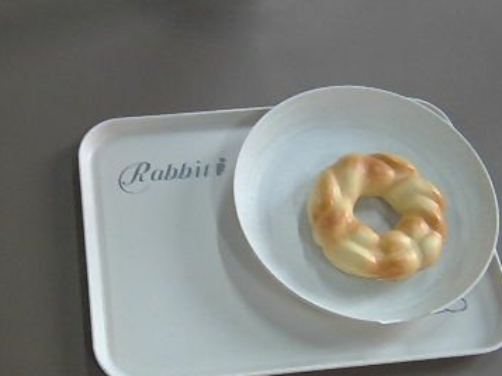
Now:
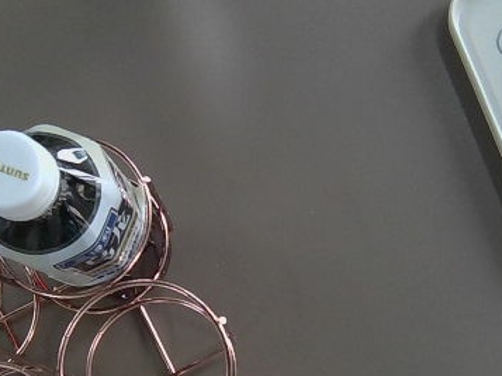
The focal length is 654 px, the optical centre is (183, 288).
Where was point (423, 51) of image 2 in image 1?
[59, 173]
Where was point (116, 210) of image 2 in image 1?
out of view
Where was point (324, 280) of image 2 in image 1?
out of view
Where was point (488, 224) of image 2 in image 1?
[63, 324]
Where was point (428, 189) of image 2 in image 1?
[22, 285]
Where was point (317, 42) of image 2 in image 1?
out of view
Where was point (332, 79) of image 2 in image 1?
out of view
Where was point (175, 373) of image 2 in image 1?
out of view
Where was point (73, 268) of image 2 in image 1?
out of view
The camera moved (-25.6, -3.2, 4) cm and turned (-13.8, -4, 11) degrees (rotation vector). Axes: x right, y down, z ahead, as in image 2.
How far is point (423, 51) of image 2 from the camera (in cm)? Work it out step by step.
Match in image 1: (59, 173)
Lens distortion: small
Corrected for the turn = (59, 173) rotated by (13.8, 4, -11) degrees = (62, 27)
Disparity in x = 62 - 423 = -361 px
Pixels from centre = 62 - 183 = -121 px
Depth = (focal length * move right - pixels from centre * move ahead) / disparity = (654 * (-25.6) - (-121) * 4) / (-361) = (-16742.4 - (-484)) / (-361) = -16258.4 / (-361) = 45.0 cm
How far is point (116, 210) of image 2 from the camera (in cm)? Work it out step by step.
Match in image 1: out of view, so can't triangulate
Depth ~ 27.7 cm
